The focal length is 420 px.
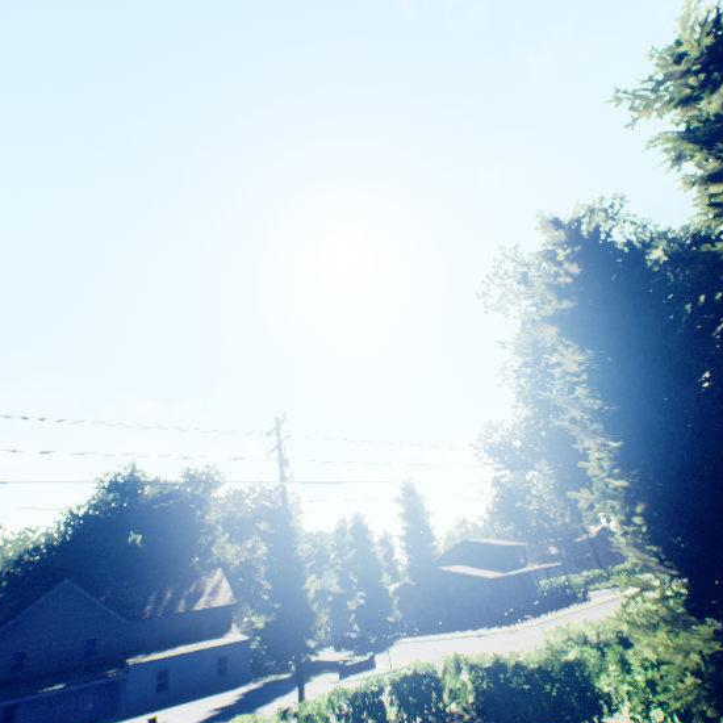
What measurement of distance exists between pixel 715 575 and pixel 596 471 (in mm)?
2539

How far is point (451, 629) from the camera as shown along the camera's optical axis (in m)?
43.1

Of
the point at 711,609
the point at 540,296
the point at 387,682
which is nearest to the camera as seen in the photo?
the point at 711,609

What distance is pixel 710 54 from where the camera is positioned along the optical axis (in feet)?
29.8

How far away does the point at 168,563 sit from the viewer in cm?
5272

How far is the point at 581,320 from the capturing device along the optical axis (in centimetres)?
963

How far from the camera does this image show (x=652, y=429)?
349 inches

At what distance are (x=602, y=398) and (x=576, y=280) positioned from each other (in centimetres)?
296

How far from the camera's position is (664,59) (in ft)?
32.9

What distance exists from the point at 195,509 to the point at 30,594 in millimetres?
20840

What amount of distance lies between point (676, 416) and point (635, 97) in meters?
7.20

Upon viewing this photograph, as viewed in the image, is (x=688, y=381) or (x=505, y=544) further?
(x=505, y=544)

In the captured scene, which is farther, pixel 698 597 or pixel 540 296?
pixel 540 296

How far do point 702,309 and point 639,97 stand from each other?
16.4 ft

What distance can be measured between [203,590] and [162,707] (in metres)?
13.2

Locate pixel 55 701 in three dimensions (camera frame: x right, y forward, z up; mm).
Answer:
(-25151, 34026, -28101)

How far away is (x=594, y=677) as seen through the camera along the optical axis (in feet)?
38.2

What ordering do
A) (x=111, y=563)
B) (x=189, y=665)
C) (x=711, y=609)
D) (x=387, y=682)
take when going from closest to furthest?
(x=711, y=609) → (x=387, y=682) → (x=189, y=665) → (x=111, y=563)

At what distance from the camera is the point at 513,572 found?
51310 millimetres

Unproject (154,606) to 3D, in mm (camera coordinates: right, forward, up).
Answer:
(-20653, 41501, -24634)

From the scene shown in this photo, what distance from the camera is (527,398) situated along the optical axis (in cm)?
2419

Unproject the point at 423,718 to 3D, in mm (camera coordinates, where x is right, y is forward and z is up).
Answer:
(2111, 13589, -11985)

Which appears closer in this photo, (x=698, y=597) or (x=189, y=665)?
(x=698, y=597)
